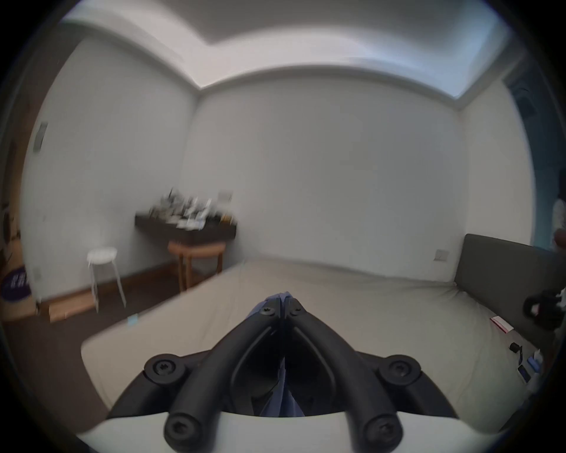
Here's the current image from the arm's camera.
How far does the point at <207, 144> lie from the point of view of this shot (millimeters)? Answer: 1655
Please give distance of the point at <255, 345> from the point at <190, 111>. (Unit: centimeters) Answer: 252.7
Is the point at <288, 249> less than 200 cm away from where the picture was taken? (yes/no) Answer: Yes.
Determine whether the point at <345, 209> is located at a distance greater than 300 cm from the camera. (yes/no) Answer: No.
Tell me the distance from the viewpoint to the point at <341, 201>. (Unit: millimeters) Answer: 1333
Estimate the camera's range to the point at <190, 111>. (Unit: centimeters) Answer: 163.3
